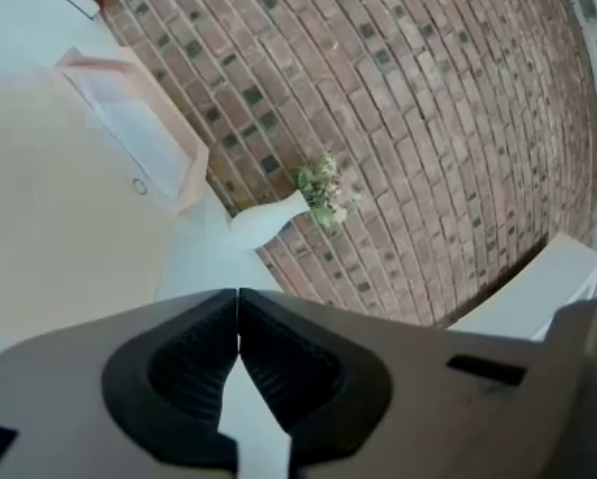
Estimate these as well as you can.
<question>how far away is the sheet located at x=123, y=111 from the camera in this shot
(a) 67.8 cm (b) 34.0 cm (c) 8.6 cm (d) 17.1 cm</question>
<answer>b</answer>
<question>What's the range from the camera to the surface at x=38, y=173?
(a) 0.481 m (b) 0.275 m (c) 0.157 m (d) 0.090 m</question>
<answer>c</answer>
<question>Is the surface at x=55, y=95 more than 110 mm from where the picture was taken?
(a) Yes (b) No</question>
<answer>a</answer>
